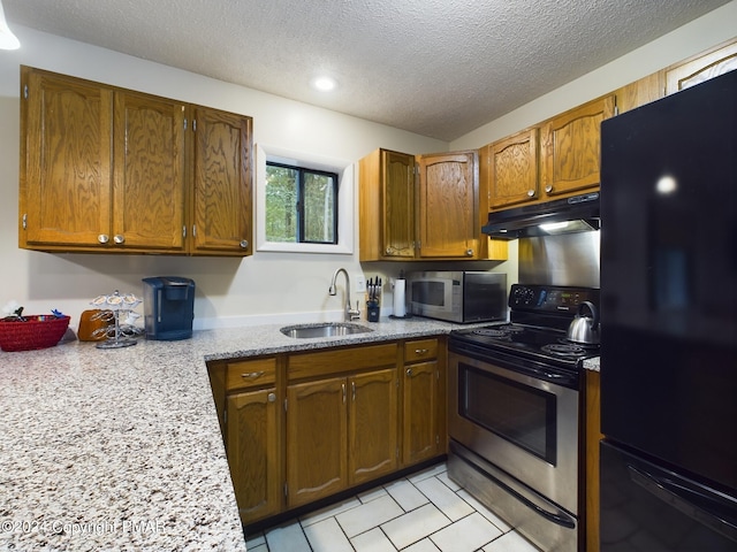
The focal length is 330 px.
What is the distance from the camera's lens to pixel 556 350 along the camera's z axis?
61.6 inches

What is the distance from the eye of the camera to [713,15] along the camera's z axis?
1.54m

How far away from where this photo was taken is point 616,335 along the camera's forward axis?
1146 millimetres

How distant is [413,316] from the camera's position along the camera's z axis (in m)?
2.63

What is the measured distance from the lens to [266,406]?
5.25 feet

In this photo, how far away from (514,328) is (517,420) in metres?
0.69

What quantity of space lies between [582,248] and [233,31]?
2.25 m

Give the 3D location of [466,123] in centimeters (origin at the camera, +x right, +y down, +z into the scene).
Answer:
(80, -124, 271)

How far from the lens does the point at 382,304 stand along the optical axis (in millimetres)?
2686

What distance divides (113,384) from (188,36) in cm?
169

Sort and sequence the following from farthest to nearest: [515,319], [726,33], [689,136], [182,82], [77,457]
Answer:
[515,319], [182,82], [726,33], [689,136], [77,457]

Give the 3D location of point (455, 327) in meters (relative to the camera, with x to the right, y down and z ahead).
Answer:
(0.57, 0.34, 2.20)

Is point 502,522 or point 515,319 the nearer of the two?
point 502,522

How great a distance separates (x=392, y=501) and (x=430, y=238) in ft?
5.47

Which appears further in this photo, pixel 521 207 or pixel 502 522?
pixel 521 207

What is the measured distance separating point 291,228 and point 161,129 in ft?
3.24

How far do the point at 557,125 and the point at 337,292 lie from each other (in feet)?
5.66

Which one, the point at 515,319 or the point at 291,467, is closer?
the point at 291,467

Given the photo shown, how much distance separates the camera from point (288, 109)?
2.30 metres

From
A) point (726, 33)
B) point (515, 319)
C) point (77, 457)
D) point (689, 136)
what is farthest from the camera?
point (515, 319)

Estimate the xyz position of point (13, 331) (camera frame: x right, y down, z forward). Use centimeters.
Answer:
(-151, 24, 142)

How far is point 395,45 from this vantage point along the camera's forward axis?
175 cm

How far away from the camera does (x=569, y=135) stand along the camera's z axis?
1.82m
